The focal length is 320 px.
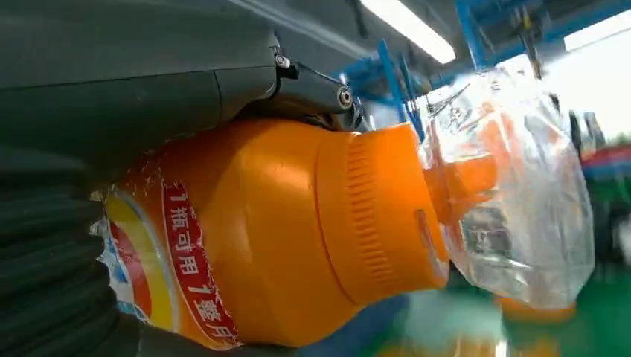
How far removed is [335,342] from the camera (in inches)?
15.15

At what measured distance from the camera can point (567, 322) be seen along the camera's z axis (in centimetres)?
34.3
